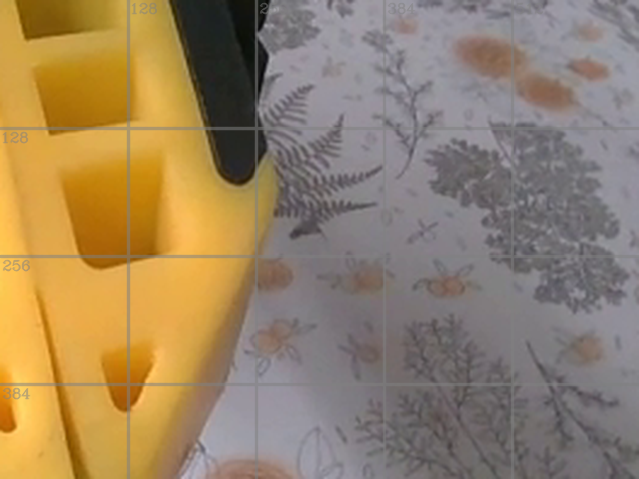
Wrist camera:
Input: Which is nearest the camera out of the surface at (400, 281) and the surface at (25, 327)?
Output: the surface at (25, 327)
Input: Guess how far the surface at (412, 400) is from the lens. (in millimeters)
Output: 388 mm
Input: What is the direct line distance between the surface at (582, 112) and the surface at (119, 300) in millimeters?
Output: 491 mm
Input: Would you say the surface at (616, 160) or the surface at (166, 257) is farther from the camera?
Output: the surface at (616, 160)
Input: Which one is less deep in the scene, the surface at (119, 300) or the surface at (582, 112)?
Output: the surface at (119, 300)
